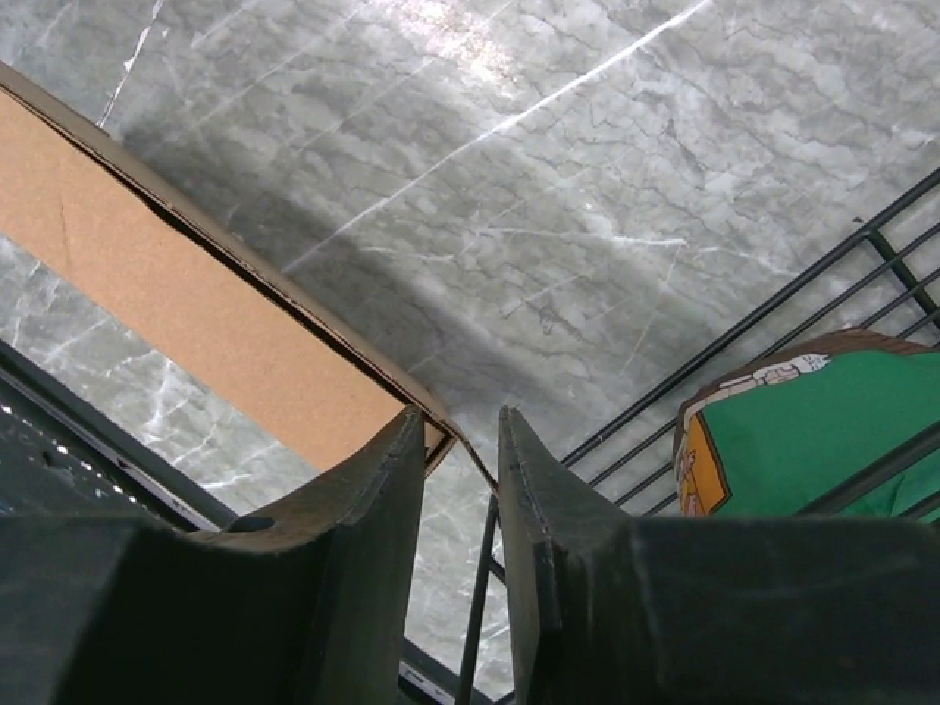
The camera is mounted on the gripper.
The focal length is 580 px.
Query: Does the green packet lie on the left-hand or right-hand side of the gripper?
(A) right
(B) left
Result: (A) right
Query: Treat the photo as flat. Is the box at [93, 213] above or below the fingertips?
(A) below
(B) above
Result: (B) above
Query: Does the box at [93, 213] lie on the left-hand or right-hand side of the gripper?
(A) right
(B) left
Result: (B) left
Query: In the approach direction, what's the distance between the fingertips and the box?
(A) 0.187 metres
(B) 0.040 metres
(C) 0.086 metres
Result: (B) 0.040 metres
